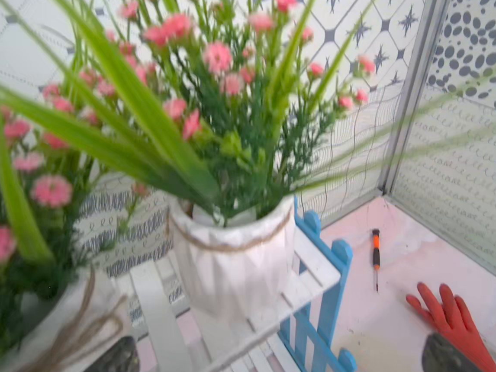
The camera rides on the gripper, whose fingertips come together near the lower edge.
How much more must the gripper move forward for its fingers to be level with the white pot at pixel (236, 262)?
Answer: About 75 mm.
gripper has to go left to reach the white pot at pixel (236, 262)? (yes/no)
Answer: Yes
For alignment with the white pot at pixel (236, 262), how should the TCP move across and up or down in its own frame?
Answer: 27 mm left, then 28 mm down.
